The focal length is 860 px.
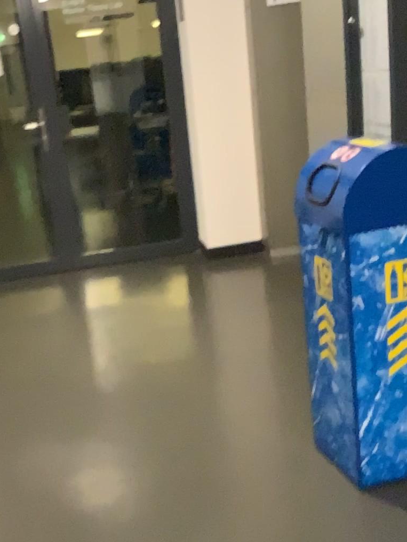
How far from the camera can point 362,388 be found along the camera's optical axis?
2710 mm

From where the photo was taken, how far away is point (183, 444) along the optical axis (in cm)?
327

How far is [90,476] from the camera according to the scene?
10.1ft

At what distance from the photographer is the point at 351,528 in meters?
2.62

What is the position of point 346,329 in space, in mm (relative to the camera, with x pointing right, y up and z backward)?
(445, -182, -2695)

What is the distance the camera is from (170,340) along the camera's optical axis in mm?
4465

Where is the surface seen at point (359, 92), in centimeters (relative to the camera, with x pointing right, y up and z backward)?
(64, 73, -366)

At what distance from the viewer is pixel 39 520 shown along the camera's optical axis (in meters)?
2.78

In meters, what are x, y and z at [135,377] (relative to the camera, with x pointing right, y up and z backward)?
(-0.32, -0.50, -4.03)

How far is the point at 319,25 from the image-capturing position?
3954mm

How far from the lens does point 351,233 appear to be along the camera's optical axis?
2585mm

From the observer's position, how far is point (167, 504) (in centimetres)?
283
